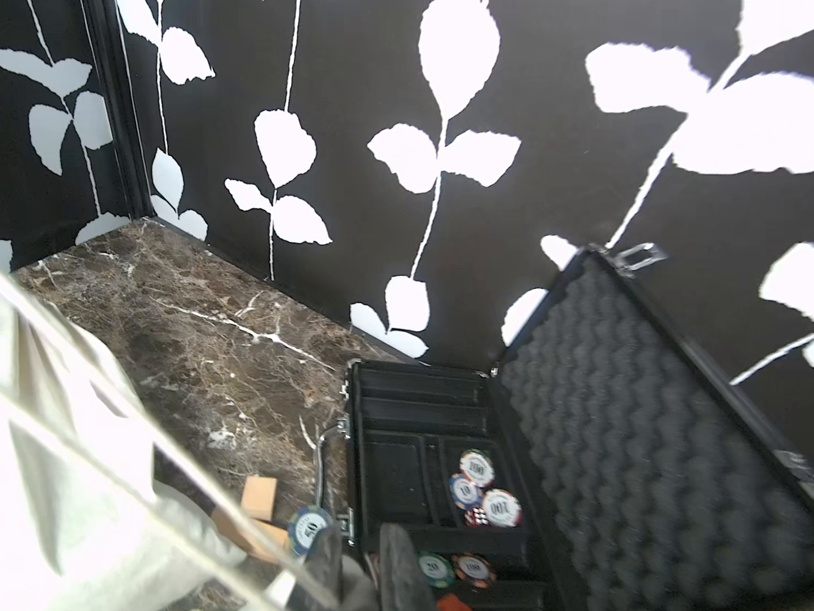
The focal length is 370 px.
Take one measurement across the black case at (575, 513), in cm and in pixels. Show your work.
Real size ≈ 27.6 cm
Endpoints: (472, 608), (724, 378)
Size in pixels = √((724 − 472)² + (608 − 378)²) = 341 px
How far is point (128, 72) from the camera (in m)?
0.572
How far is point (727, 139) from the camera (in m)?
0.314
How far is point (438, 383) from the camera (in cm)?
51.6
